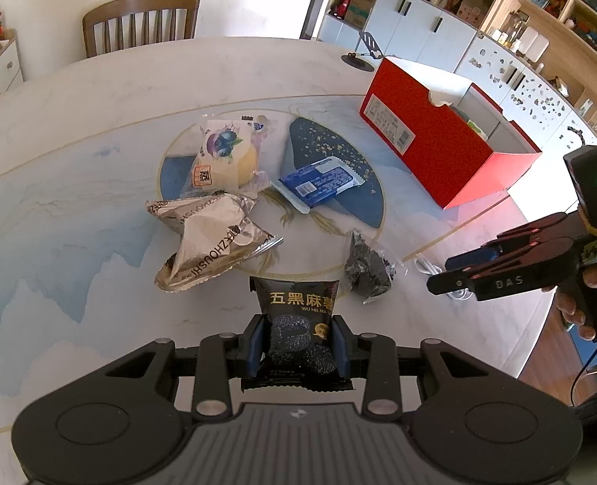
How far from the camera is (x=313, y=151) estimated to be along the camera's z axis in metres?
0.34

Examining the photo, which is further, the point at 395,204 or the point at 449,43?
the point at 449,43

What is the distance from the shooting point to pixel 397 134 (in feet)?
1.23

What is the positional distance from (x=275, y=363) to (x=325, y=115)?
0.36 m

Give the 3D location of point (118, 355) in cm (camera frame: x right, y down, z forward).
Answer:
(-13.0, 8.0, 16.9)

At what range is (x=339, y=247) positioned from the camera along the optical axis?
0.27m

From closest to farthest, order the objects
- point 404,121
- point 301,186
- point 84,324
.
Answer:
point 84,324 < point 301,186 < point 404,121

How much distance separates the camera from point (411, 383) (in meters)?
0.21

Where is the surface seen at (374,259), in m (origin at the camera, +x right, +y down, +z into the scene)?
(0.062, 0.014, 0.236)

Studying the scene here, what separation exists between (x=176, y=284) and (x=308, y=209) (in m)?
0.14

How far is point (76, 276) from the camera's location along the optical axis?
18.9 cm

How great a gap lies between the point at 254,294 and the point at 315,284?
0.266ft

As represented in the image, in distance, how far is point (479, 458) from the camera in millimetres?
36

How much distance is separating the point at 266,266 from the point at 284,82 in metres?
0.34

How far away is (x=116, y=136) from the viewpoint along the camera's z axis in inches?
11.11

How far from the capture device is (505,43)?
4.287ft

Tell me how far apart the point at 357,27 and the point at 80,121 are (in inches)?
110.16

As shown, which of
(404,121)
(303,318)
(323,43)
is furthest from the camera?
(323,43)

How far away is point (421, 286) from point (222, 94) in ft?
1.18

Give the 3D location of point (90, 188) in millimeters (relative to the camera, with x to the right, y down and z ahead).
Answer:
(-210, -57, 237)

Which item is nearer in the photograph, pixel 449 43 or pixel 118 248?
pixel 118 248

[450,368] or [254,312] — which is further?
[254,312]

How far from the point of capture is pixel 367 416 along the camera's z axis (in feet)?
0.18
